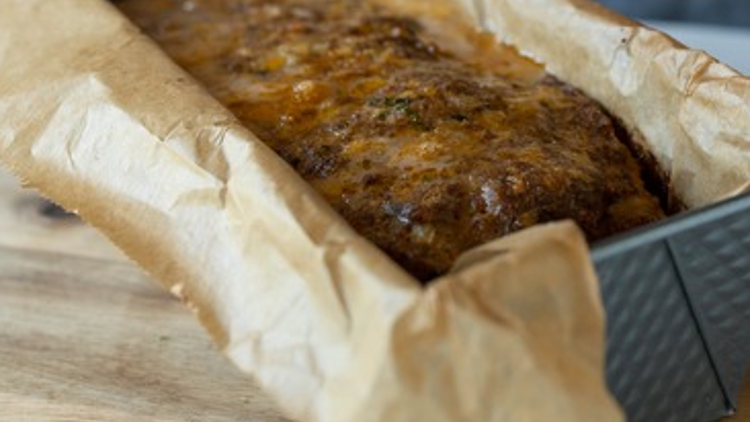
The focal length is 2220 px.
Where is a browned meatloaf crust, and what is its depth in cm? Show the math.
Location: (404, 115)
Edges: (126, 1), (658, 218)
Span in the image = sqrt((658 - 126)^2 + (218 - 1)^2) = 575 px
Physical span: about 16.7 cm
Distance from the camera = focal length * physical span / span in the image = 2220 * 16.7 / 575 = 64.5 cm
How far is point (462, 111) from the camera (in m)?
0.642
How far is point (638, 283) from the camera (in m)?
0.564
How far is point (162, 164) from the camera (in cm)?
60.3
